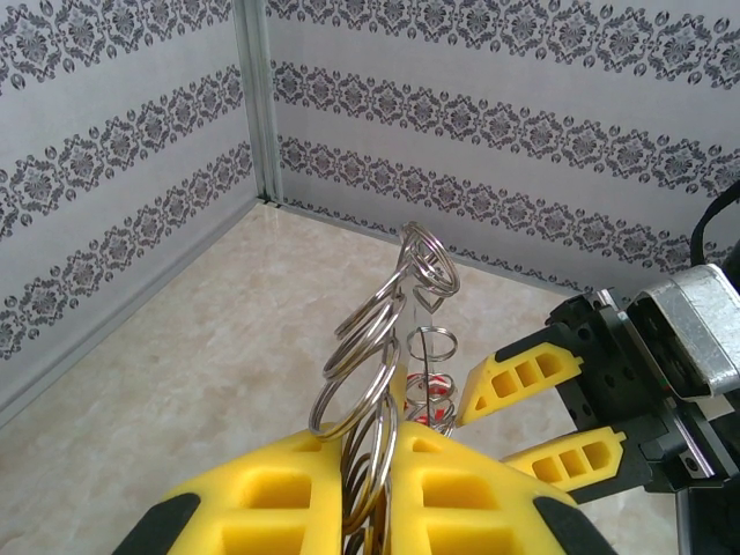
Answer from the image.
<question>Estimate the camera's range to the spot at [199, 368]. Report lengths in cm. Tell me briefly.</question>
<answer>58.1 centimetres or so.</answer>
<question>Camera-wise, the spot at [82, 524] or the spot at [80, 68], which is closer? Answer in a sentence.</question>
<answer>The closer one is the spot at [82, 524].</answer>
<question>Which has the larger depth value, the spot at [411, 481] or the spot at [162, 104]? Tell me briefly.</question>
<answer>Farther: the spot at [162, 104]</answer>
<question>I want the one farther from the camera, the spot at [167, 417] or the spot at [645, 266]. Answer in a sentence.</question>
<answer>The farther one is the spot at [645, 266].</answer>
